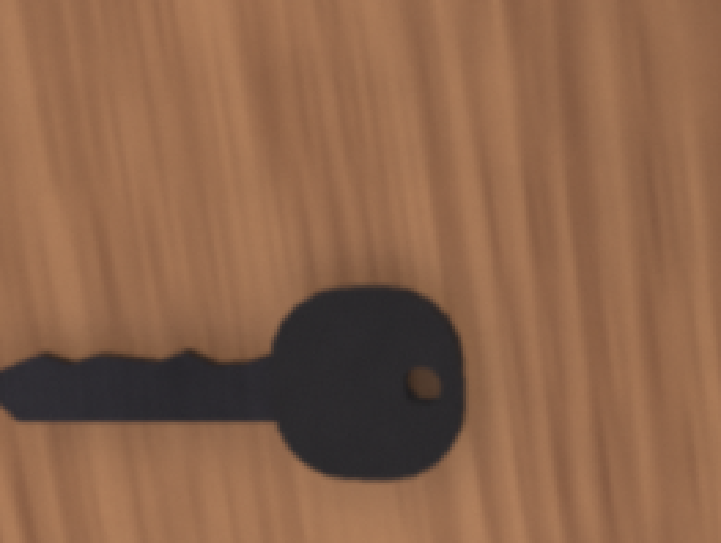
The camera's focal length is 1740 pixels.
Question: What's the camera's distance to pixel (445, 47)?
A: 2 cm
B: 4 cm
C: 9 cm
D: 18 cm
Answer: D

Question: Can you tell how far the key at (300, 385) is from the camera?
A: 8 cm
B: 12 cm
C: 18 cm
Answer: C

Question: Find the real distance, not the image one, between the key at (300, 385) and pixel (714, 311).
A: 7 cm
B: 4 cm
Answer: B

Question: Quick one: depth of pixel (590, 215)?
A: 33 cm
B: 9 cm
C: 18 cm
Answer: C

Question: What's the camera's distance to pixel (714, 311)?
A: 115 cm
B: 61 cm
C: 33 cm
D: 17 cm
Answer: D

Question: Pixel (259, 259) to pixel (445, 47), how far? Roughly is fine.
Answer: 3 cm.

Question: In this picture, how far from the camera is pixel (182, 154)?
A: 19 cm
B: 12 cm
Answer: A

